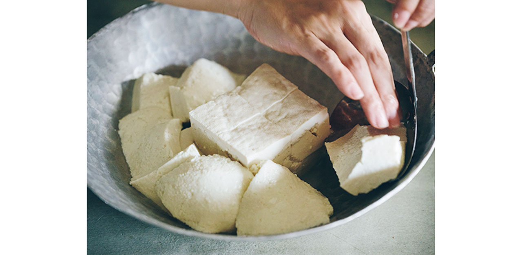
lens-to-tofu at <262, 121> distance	42.4 cm.
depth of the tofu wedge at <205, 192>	37.5 cm.
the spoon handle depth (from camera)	42.2 cm.
